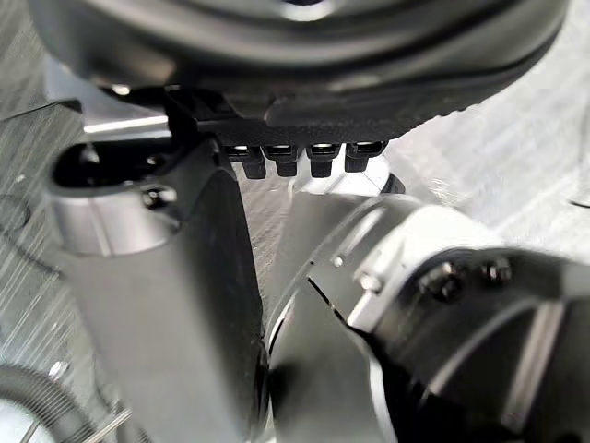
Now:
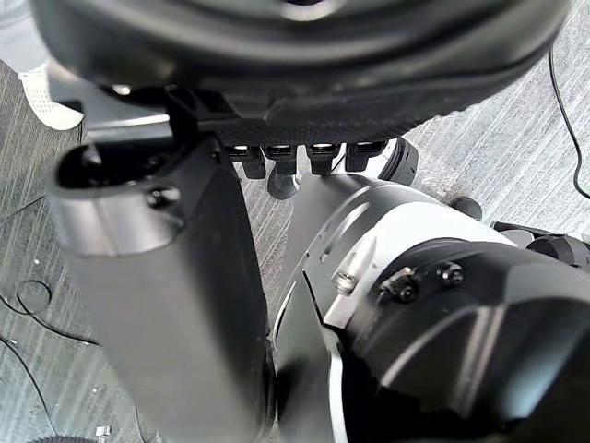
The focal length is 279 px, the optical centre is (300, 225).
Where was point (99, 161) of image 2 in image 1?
on the gripper
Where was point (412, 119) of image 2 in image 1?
on the gripper
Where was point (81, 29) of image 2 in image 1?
on the gripper
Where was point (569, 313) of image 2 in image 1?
out of view
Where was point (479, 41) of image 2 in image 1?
on the gripper
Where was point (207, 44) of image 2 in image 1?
on the gripper
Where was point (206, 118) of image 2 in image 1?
on the gripper
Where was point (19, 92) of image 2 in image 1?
out of view
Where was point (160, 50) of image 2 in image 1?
on the gripper
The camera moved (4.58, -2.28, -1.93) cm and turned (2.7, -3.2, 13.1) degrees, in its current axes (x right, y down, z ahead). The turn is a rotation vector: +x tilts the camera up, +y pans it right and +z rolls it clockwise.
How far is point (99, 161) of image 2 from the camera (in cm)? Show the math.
Same point in image 1: it moves with the camera, so can't triangulate
Depth by eye ~ 5.2 cm
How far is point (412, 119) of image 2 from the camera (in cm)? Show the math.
Same point in image 1: it moves with the camera, so can't triangulate
Depth by eye ~ 6.8 cm
